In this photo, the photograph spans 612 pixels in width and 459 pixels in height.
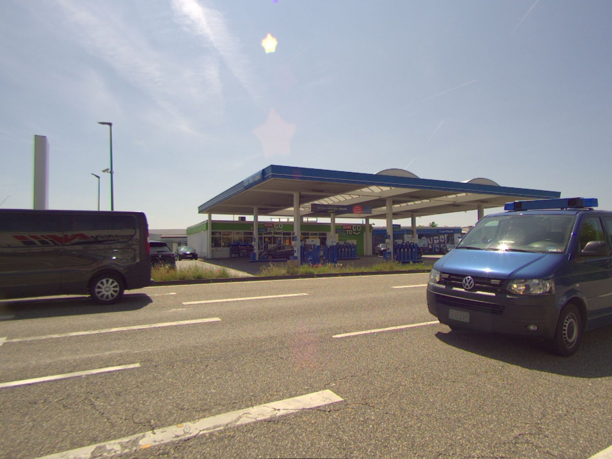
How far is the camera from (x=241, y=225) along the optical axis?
1596 inches

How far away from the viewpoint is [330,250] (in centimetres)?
2724

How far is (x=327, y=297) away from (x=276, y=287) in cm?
194

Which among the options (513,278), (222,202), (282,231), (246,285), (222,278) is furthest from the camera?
(282,231)

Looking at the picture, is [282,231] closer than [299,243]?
No

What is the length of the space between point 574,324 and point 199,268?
387 inches

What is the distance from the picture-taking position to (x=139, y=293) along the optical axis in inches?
323

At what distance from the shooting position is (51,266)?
738 centimetres

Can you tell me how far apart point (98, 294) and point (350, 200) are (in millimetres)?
22530

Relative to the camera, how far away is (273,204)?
126 ft

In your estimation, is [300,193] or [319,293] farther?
[300,193]

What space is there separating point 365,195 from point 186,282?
2393cm

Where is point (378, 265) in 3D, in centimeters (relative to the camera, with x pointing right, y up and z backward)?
(295, -140, -1530)

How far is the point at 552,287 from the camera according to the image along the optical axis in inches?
200

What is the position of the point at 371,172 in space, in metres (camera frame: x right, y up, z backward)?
(4.05, 3.39, -23.51)

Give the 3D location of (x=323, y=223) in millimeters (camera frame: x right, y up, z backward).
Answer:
(2000, 651, -44911)

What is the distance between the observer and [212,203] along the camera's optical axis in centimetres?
3831

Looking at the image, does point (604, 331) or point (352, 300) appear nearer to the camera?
point (604, 331)

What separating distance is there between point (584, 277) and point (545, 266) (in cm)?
61

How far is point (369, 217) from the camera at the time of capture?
157 ft

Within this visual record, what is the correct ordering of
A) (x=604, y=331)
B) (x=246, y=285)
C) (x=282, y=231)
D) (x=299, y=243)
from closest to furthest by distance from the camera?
(x=604, y=331) < (x=246, y=285) < (x=299, y=243) < (x=282, y=231)

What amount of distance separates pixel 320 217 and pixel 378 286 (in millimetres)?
34841

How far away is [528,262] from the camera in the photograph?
17.6 feet
